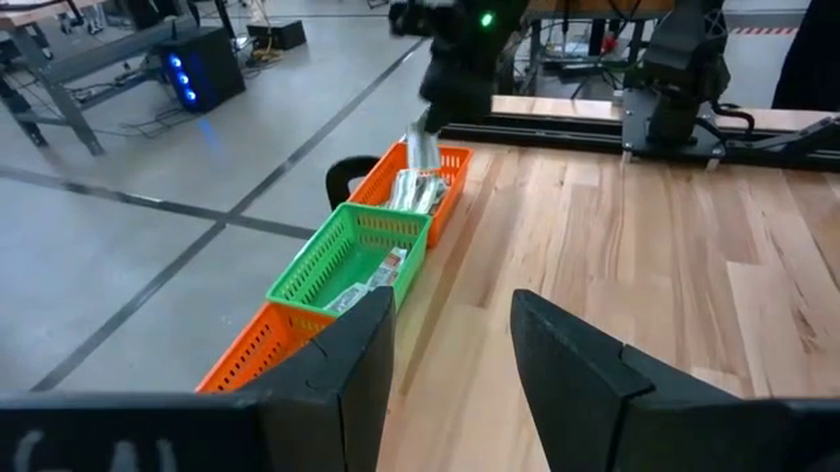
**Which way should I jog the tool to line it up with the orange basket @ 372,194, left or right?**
Going by the photo, left.

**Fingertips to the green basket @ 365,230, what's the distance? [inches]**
Around 15.3 inches, I'd say.

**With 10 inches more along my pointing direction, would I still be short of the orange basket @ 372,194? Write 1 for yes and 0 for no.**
1

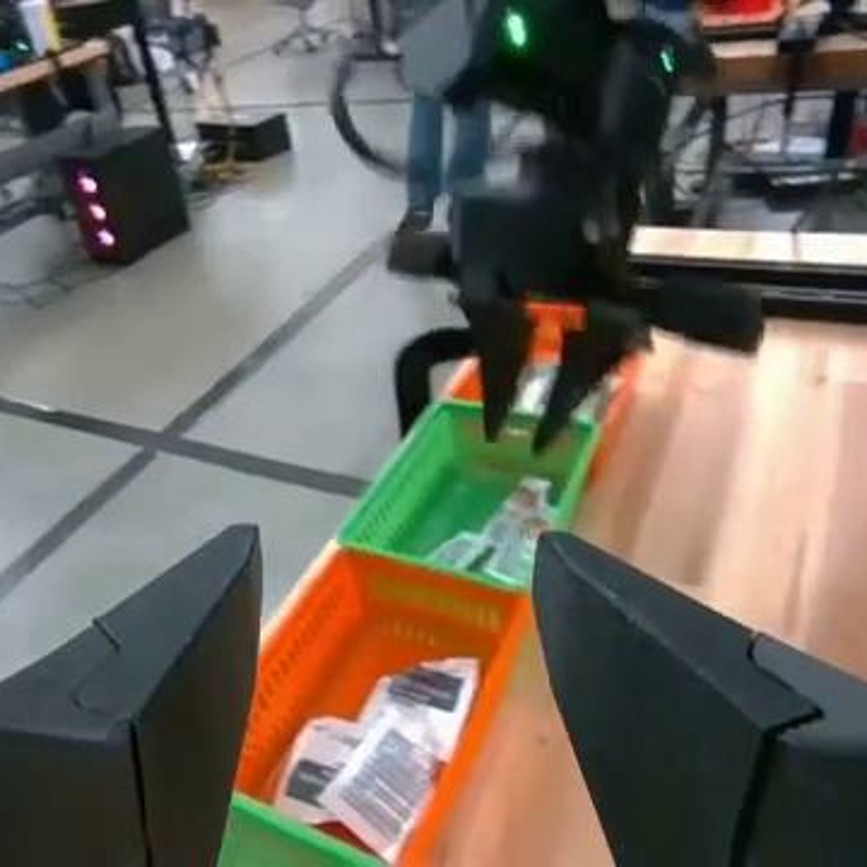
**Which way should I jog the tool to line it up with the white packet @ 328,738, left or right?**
Going by the photo, left.

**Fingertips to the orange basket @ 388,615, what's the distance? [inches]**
Around 13.4 inches, I'd say.

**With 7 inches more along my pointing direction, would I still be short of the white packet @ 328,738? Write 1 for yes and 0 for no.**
1

